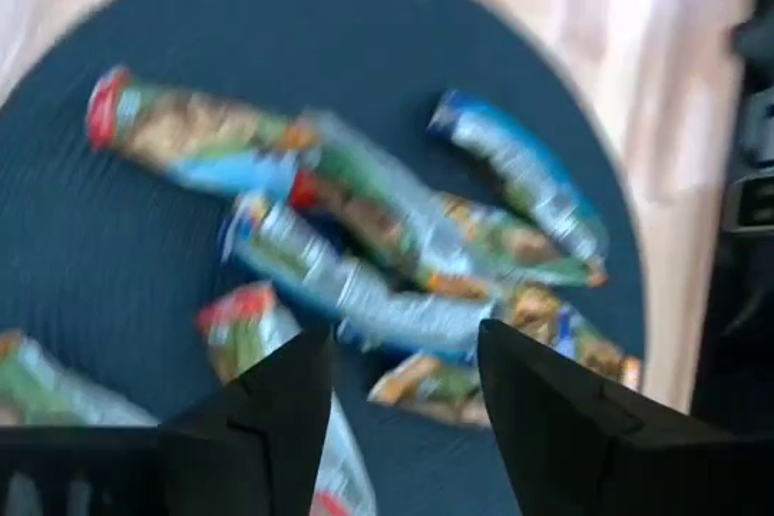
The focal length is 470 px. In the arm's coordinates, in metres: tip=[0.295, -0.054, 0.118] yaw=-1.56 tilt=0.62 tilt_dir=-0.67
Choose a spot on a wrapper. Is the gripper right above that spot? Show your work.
Wrapper: pixel (2, 373)
Where the gripper would land: (282, 330)
Gap right in the image ≈ -0.109 m
Gap up in the image ≈ -0.015 m
Image right, in the arm's axes = (cos(yaw), sin(yaw)) = (cos(-1.56), sin(-1.56)) = (0.011, -1.000)
Image up, in the arm's axes = (-sin(yaw), cos(yaw)) = (1.000, 0.011)
Move = gap right · image right + gap up · image up = -0.109 · (0.011, -1.000) + (-0.015) · (1.000, 0.011) = (-0.016, 0.109) m
Goal = tip + move = (0.295, -0.054) + (-0.016, 0.109) = (0.279, 0.055) m
Distance to move = √((-0.016)² + 0.109²) = 0.110 m
Lined up (within 0.02 m)? 0.110 ≥ 0.02, so no
